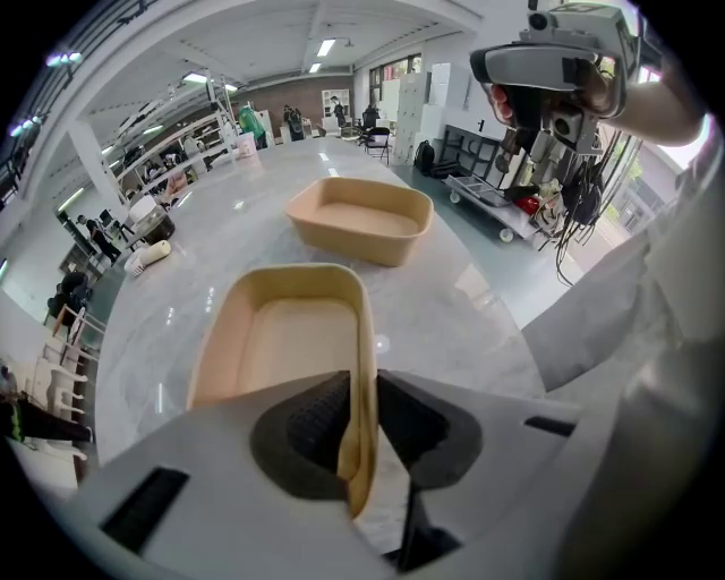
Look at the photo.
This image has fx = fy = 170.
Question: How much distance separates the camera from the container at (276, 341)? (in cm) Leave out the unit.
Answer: 13.5

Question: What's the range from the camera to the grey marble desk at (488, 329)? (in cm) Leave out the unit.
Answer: 14.3

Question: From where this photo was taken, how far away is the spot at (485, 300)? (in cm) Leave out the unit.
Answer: 16.1

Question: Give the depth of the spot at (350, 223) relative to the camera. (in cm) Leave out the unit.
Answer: 22.4

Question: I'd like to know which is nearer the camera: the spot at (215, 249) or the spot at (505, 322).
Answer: spot at (505, 322)

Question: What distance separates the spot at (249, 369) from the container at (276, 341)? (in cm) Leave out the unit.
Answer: 3.8

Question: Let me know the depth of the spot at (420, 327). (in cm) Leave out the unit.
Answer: 14.6

